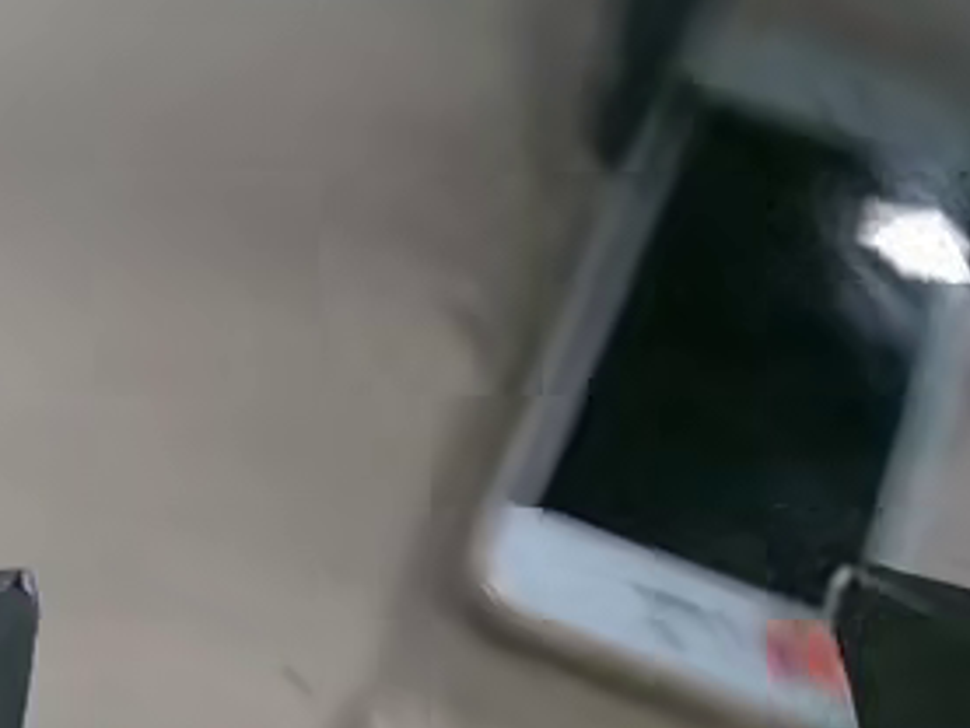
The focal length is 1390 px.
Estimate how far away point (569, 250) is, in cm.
24.1
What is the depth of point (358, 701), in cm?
19.6
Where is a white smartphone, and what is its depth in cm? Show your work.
Position in the image: (765, 337)
Edge pixels: (569, 304), (938, 446)
Apparent span = sqrt((938 - 569)^2 + (446 - 304)^2) = 395 px
Real span: about 6.1 cm
Depth = focal length * real span / apparent span = 1390 * 6.1 / 395 = 21.5 cm
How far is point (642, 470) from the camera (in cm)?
20.8
